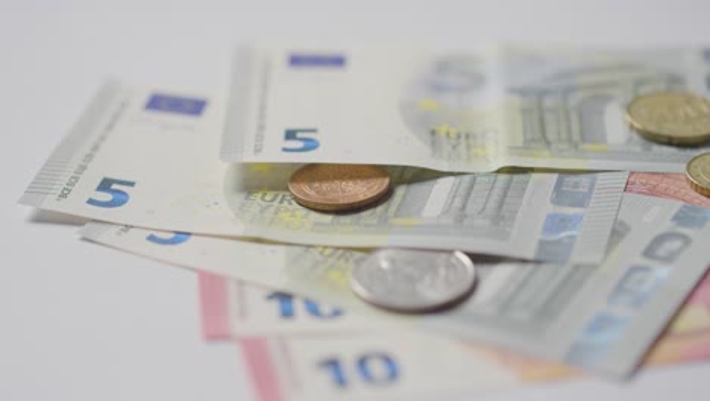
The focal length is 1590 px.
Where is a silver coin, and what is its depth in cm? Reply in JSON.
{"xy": [413, 280], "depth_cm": 30.7}
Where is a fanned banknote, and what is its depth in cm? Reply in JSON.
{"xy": [254, 201], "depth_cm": 33.5}
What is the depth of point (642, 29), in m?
0.419
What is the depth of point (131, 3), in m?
0.445
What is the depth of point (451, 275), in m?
0.307
